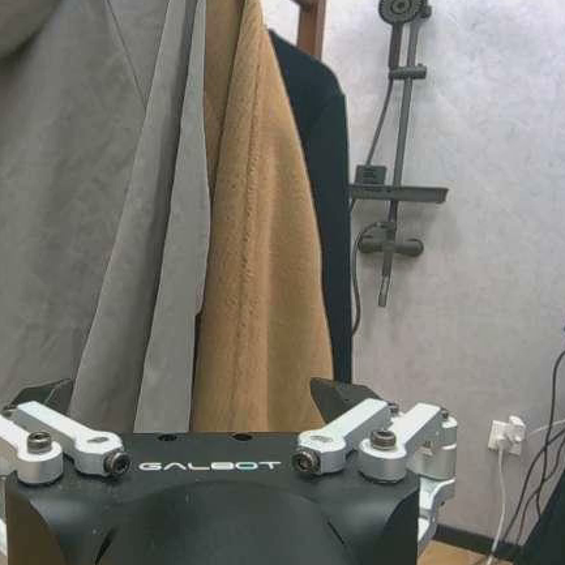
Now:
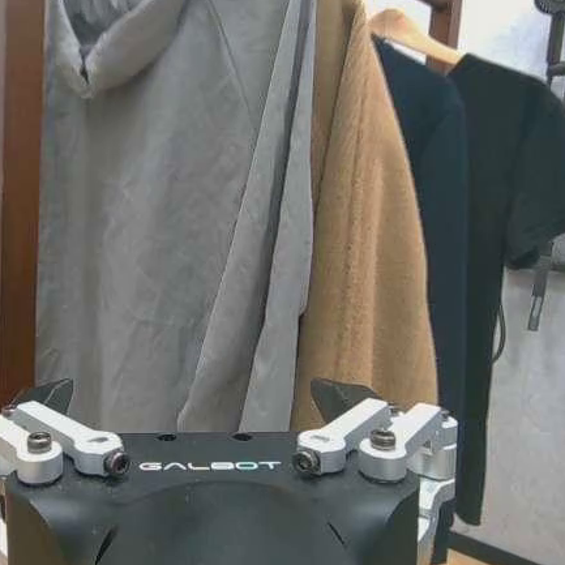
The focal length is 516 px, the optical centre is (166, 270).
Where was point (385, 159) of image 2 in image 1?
[278, 152]
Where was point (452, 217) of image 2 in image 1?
[328, 207]
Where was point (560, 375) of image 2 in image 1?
[403, 344]
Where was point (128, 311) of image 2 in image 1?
[18, 313]
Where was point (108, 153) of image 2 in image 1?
out of view
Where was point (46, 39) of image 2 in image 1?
out of view
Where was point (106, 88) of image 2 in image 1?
out of view
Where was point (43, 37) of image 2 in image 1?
out of view
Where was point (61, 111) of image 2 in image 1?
out of view
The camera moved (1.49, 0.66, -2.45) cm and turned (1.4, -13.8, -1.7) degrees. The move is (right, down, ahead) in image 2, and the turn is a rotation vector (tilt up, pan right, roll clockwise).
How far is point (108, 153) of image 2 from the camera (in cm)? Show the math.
Same point in image 1: out of view, so can't triangulate
Estimated depth: about 47.8 cm
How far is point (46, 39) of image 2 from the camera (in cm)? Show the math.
Same point in image 1: out of view, so can't triangulate
Estimated depth: about 46.8 cm
